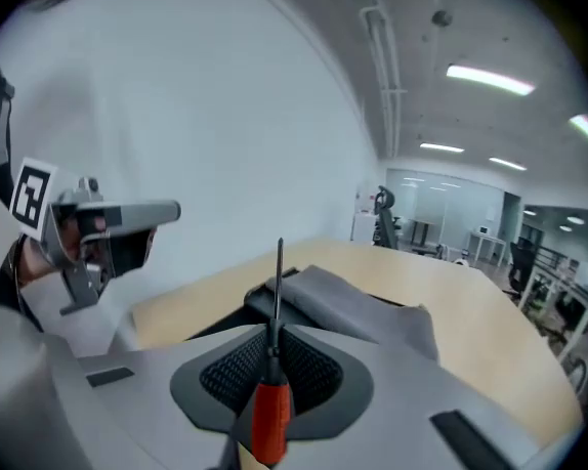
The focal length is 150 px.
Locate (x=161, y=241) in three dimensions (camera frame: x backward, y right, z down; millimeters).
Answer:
(-325, -347, 12)

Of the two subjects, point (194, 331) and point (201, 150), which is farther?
point (201, 150)

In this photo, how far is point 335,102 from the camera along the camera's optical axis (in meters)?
1.064

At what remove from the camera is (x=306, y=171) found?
33.92 inches

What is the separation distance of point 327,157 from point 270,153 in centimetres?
60.1

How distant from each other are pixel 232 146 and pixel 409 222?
413.0cm

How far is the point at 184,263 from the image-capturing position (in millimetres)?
385

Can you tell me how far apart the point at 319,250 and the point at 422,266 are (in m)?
0.453

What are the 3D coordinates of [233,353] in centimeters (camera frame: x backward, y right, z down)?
(-6.4, -3.1, 6.2)

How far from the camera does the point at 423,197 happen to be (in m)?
3.111

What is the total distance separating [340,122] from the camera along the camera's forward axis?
119.0cm

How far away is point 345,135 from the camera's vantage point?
1327mm

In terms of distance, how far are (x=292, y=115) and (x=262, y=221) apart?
22.14 inches

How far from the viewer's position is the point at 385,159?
344.5cm

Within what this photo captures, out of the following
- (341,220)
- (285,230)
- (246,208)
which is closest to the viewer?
(246,208)

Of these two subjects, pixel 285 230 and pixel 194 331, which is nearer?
pixel 194 331

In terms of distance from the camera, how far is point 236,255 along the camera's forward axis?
1.789ft
